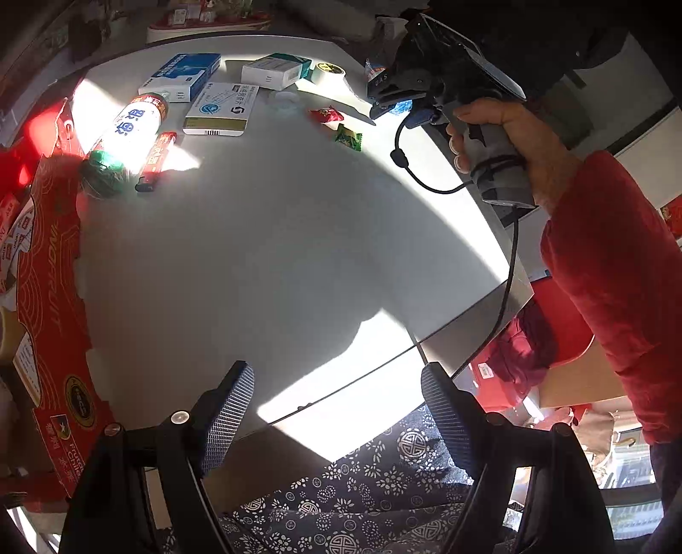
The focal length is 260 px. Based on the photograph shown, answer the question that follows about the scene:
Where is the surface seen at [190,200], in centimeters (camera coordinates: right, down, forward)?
(-12.3, -7.9, 18.7)

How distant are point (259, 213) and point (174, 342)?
124 millimetres

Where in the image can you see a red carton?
(47, 298)

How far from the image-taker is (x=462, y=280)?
0.278m

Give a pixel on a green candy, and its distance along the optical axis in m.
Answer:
[348,137], 0.279 m

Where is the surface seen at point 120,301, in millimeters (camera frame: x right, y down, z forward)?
(-157, 5, 144)

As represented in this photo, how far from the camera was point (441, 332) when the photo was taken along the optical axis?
0.793ft

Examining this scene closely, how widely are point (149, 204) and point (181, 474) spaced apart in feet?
0.686

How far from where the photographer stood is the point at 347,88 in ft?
1.074

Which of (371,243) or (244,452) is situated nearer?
(244,452)

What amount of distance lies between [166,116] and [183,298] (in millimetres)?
220

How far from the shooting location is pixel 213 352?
0.163 metres

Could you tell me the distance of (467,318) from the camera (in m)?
0.263

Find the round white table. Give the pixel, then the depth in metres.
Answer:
[264,256], 0.199 metres

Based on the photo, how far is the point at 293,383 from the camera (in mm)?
178

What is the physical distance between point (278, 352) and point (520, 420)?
1531 millimetres

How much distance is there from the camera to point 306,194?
0.231m

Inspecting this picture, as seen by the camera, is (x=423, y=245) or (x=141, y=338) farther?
(x=423, y=245)

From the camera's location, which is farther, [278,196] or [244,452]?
[278,196]

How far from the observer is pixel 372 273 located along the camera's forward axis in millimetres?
231
